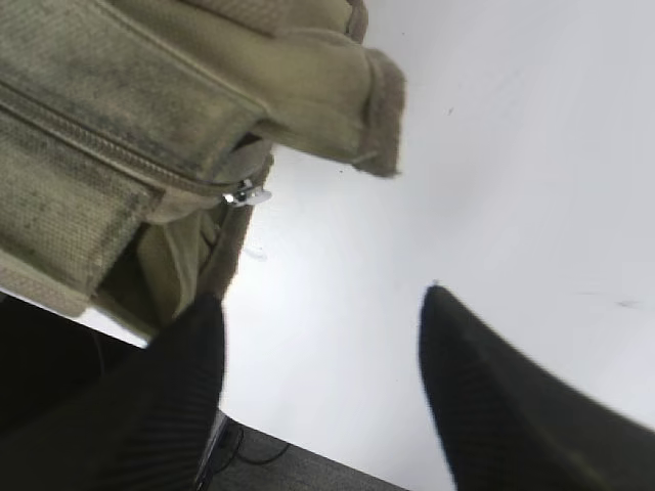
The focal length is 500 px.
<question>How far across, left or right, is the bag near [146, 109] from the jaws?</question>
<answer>Estimate: 1.4 in left.</answer>
